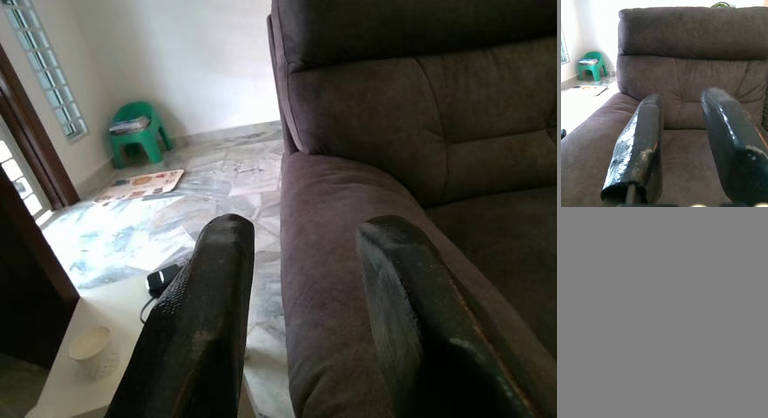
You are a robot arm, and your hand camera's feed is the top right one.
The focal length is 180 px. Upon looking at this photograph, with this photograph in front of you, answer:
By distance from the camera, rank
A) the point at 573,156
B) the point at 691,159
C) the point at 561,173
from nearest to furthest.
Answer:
1. the point at 561,173
2. the point at 573,156
3. the point at 691,159

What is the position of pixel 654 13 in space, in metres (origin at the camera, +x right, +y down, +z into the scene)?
(-0.044, -0.387, 0.726)

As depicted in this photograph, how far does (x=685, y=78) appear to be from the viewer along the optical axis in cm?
75.9

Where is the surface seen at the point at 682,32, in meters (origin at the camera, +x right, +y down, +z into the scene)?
(0.073, -0.299, 0.721)

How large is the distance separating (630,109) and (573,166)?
340 millimetres

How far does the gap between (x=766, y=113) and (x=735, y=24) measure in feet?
1.378

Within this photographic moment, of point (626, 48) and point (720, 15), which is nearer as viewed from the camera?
point (720, 15)

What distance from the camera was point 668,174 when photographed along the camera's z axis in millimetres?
538

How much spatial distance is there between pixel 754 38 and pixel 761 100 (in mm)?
268

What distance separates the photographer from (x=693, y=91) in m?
0.760

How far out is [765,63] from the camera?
30.57 inches

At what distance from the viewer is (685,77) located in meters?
0.760

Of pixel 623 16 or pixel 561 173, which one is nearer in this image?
pixel 561 173

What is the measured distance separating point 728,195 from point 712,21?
75.4cm

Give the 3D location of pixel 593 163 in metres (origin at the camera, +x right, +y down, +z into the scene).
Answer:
(-0.169, 0.143, 0.405)

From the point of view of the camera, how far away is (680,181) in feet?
1.683

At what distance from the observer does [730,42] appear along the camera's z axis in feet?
2.391

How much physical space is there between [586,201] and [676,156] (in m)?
0.339

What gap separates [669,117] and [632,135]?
715mm

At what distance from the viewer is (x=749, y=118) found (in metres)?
0.067

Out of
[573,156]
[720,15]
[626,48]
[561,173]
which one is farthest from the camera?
[626,48]

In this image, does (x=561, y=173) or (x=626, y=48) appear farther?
(x=626, y=48)

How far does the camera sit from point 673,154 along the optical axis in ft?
2.048
